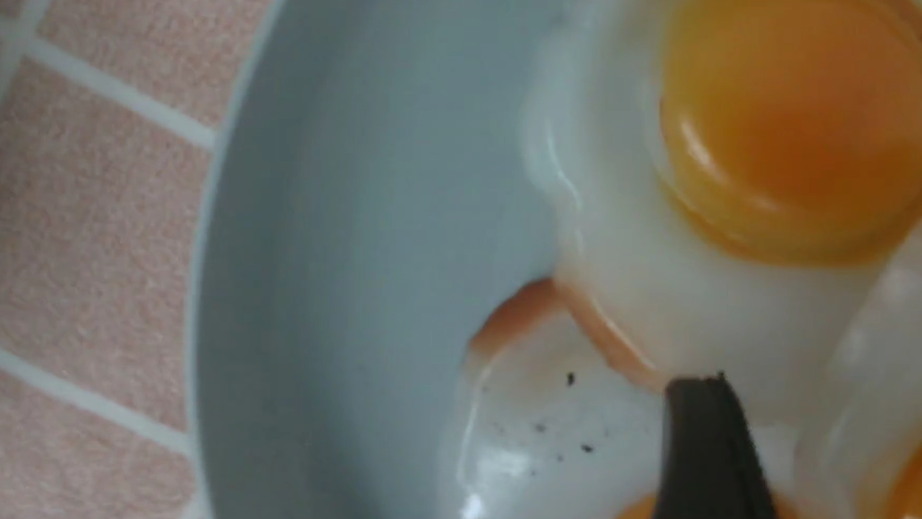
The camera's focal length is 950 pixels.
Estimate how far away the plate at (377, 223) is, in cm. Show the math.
Real size ≈ 4.6 cm
Edges: (243, 81), (550, 221)
Size in the image = sqrt((550 - 243)^2 + (221 - 81)^2) = 337 px
Depth = focal length * real size / size in the image = 950 * 4.6 / 337 = 13.0 cm
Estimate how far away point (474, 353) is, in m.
0.14
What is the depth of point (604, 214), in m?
0.13
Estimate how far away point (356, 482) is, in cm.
13.9
